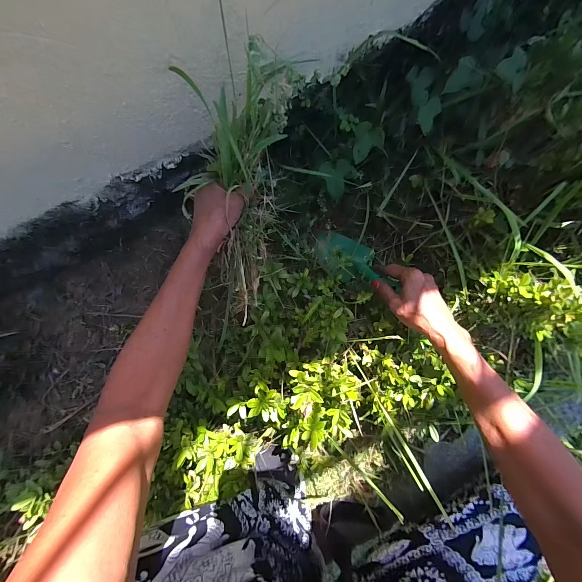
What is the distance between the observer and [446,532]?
37.7 cm

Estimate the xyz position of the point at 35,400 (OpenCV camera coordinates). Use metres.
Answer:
(-0.482, 0.207, 0.512)

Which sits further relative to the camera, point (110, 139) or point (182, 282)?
point (110, 139)

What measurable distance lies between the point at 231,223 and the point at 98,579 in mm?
299

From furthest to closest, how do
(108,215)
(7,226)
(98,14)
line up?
1. (108,215)
2. (7,226)
3. (98,14)

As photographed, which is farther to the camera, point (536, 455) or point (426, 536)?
point (426, 536)

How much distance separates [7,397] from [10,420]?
0.299ft

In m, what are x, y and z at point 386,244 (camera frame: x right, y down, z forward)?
(0.184, -0.091, 0.539)

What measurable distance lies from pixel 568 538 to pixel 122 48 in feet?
1.88

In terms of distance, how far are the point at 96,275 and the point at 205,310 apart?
0.789 feet

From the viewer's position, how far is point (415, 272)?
1.172 feet

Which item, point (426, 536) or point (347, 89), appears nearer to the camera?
point (426, 536)

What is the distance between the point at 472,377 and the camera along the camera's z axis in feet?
0.99

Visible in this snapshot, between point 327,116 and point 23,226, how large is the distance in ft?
1.61

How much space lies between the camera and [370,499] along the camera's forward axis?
0.47m

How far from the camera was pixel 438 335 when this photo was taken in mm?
320

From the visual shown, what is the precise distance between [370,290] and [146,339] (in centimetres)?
30.7

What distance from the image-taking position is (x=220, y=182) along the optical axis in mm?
327

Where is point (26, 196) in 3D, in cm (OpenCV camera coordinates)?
(-33.8, -12.1, 34.5)

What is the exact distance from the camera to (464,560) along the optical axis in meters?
0.36

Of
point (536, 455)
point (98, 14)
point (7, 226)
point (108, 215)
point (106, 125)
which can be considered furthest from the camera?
point (108, 215)

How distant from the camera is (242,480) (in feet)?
1.26

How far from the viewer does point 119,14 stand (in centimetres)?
23.2
